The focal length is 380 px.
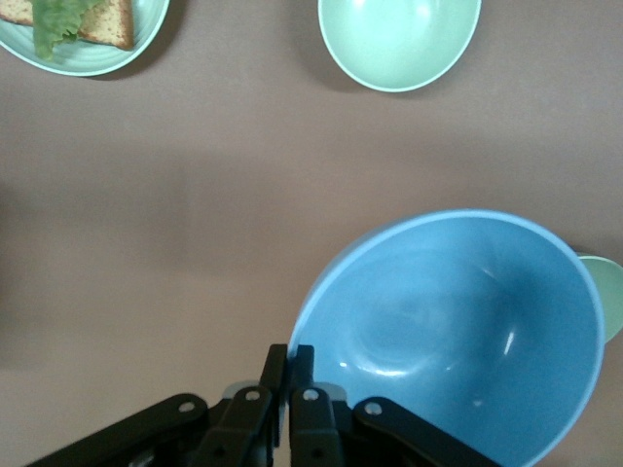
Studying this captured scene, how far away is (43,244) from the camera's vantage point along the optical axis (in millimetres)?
446

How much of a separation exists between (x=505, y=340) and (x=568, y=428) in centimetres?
4.3

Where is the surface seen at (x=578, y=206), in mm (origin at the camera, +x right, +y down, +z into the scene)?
(302, -35, 428)

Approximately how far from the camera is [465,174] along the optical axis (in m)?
0.416

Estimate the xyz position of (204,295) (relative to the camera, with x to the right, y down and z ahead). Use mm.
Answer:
(-136, 72, 469)

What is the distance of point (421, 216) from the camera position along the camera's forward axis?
13.8cm

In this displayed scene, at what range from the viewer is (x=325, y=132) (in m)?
0.400

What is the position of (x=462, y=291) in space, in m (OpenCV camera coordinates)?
(0.073, 0.026, 0.185)

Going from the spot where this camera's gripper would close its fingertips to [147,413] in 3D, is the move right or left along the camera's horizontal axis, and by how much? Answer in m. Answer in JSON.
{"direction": "left", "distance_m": 0.037}

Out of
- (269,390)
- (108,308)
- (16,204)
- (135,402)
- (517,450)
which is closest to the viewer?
(269,390)

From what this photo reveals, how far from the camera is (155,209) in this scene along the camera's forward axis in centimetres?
43.0

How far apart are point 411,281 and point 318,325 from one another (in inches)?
1.95

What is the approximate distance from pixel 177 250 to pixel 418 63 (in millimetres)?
330

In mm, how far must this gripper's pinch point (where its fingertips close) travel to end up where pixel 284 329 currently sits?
327

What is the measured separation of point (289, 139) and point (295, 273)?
6.24 inches

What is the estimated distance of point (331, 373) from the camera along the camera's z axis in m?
0.189

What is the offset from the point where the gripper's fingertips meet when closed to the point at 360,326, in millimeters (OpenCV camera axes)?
(34, -17, 27)

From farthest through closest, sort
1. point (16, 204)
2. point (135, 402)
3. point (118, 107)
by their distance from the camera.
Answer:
point (135, 402), point (16, 204), point (118, 107)

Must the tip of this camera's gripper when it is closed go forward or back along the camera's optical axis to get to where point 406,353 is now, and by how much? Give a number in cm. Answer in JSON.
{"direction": "forward", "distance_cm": 3.4}

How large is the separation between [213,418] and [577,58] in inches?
18.01

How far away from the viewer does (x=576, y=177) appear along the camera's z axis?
1.366 ft

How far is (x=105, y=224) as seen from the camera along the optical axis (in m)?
0.437

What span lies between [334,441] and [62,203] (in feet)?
1.492

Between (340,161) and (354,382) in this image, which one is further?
(340,161)

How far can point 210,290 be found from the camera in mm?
467
